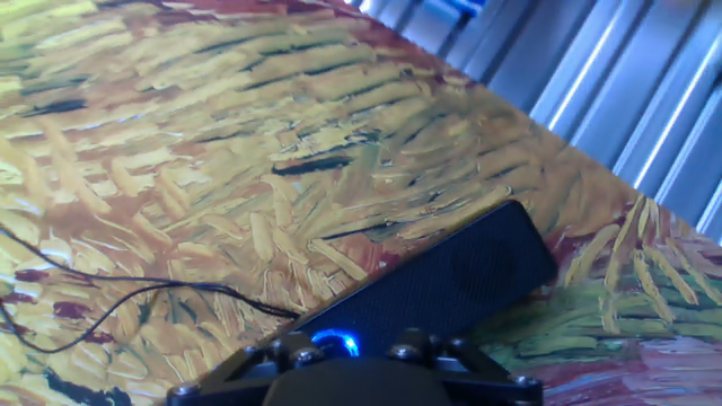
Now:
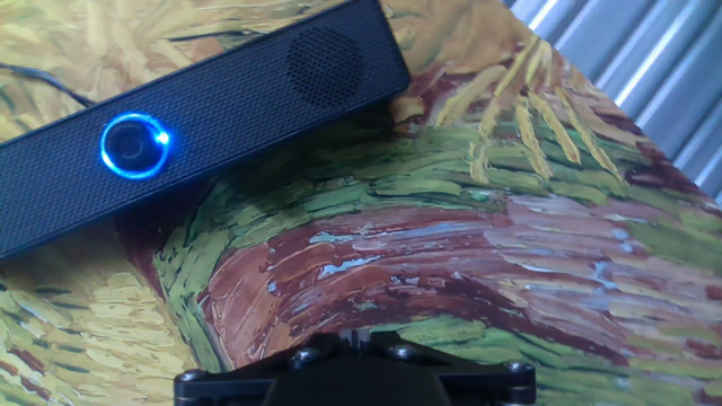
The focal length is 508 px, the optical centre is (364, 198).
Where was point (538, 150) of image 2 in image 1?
[659, 296]
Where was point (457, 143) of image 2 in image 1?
[586, 300]
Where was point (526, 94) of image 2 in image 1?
[640, 247]
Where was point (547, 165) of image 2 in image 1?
[669, 309]
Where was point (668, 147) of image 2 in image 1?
out of view
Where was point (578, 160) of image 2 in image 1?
[695, 301]
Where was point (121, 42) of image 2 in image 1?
[283, 246]
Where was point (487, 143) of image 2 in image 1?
[614, 296]
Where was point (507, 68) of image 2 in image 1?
[620, 226]
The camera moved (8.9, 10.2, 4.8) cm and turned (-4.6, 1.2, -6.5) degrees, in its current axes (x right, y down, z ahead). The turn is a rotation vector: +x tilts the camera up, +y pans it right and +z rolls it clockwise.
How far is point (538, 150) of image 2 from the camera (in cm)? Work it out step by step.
Match in image 1: (659, 296)
Lens distortion: small
With the camera's turn undone = (659, 296) rotated by (4.6, -1.2, 6.5) degrees = (631, 285)
Disparity in y = 285 - 150 = 135 px
Pixels from centre = 285 - 198 = 87 px
Depth = (focal length * move down - pixels from centre * move ahead) / disparity = (508 * 10.2 - 87 * 4.8) / 135 = (5181.6 - 417.6) / 135 = 4764 / 135 = 35.3 cm
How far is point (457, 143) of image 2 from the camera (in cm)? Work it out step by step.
Match in image 1: (586, 300)
Lens distortion: small
With the camera's turn undone = (586, 300) rotated by (4.6, -1.2, 6.5) degrees = (560, 281)
Disparity in y = 281 - 143 = 138 px
Pixels from centre = 281 - 198 = 83 px
Depth = (focal length * move down - pixels from centre * move ahead) / disparity = (508 * 10.2 - 83 * 4.8) / 138 = (5181.6 - 398.4) / 138 = 4783.2 / 138 = 34.7 cm
